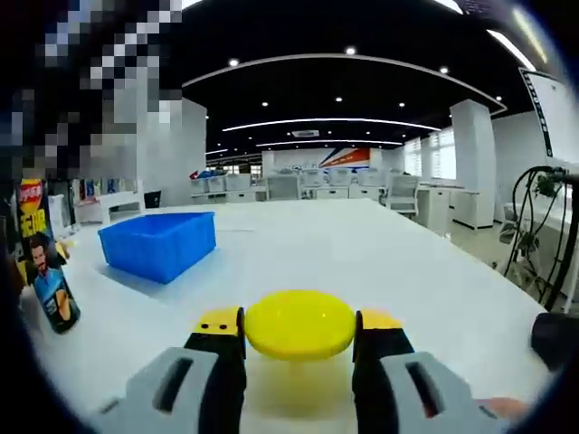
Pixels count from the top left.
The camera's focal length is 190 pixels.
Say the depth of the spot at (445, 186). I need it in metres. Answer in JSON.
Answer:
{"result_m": 2.30}
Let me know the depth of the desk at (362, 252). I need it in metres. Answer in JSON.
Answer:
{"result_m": 0.31}
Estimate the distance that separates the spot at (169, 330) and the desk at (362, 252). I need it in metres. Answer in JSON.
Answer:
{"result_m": 0.30}
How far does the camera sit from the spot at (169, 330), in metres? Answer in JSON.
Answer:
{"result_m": 0.13}
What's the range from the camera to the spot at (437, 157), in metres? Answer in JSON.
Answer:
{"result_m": 4.19}
